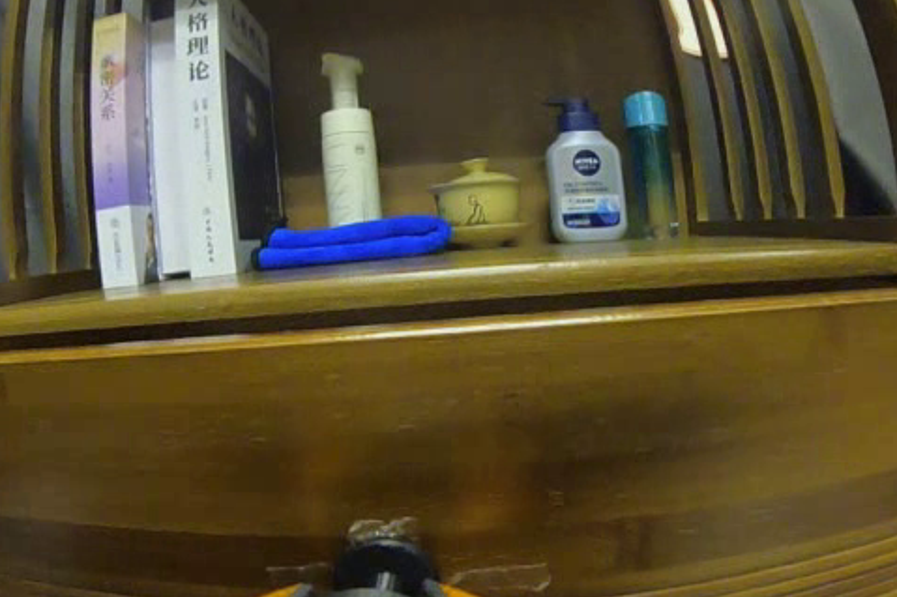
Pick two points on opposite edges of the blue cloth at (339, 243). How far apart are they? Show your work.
Real size ≈ 13.4 cm
Edge pixels: (260, 251), (450, 232)
Size in the image = sqrt((450 - 260)^2 + (251 - 232)^2) = 191 px
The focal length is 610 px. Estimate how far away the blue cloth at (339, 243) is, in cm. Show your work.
Depth = focal length * real size / size in the image = 610 * 13.4 / 191 = 42.8 cm
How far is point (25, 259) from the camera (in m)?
0.373
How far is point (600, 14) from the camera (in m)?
0.505
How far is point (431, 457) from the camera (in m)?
0.151
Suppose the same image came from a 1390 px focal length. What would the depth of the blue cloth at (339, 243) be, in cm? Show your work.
Depth = focal length * real size / size in the image = 1390 * 13.4 / 191 = 97.5 cm
